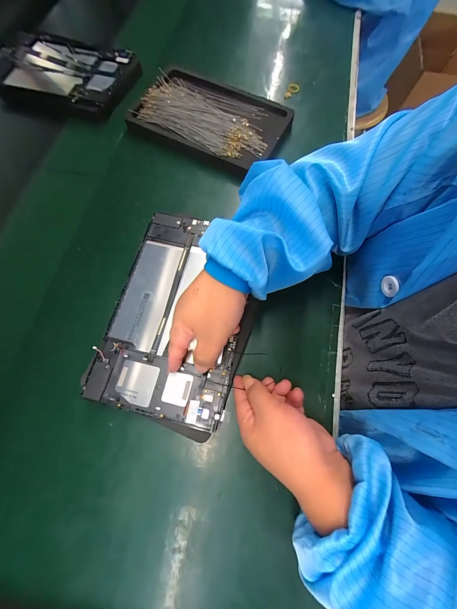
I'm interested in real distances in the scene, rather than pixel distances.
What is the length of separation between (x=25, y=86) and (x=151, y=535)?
2.236 ft

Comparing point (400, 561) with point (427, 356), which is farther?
point (427, 356)

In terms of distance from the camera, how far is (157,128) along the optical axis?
0.386 metres

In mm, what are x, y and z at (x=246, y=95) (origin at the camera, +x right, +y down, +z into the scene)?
(33, -365, 403)

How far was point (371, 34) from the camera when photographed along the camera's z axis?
0.584 metres

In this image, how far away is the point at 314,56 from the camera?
0.457 m

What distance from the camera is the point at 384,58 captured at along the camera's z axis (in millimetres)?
612

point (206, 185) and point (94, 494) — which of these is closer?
point (94, 494)

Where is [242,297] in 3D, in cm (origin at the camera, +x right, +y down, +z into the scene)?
(1.3, -0.7, 21.9)

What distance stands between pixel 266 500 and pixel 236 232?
0.886 feet

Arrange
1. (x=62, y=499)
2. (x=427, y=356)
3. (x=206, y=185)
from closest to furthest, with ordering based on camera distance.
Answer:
(x=427, y=356) → (x=62, y=499) → (x=206, y=185)

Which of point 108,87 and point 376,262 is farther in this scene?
point 108,87

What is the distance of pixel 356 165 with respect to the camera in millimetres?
201

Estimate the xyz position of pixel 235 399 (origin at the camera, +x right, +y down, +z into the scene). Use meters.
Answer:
(0.009, 0.102, 0.263)

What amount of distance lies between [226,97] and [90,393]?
50.1cm

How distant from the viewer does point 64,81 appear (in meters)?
0.429

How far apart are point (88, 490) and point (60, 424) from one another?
2.95 inches

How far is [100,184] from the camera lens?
374 millimetres

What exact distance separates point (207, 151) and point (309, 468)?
42.0 cm

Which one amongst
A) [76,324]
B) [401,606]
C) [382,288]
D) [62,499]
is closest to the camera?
[401,606]

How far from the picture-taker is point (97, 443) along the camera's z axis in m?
0.274

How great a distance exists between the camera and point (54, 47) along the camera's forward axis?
44.9 cm

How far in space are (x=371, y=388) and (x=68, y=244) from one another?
424 mm
